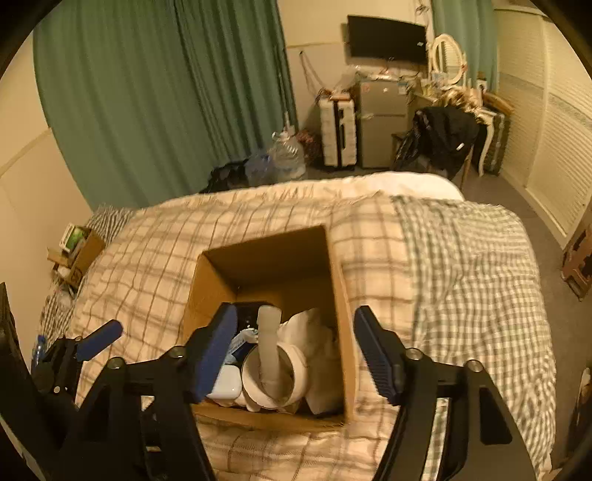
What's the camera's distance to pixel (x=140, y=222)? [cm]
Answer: I'd estimate 57.5cm.
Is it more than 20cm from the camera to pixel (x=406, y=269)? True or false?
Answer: true
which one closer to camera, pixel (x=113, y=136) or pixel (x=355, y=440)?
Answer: Pixel (x=355, y=440), I think.
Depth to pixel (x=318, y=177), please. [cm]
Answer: Somewhere near 183.4cm.
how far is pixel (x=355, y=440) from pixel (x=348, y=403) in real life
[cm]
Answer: I'd say 13.3cm.
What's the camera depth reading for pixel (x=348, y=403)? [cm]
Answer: Depth: 14.9cm.
